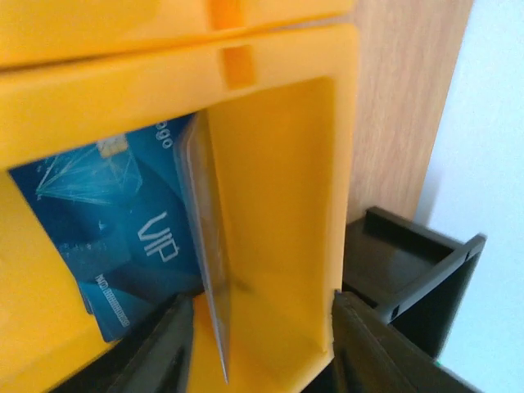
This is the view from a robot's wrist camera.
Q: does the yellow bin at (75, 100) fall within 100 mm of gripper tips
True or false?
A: True
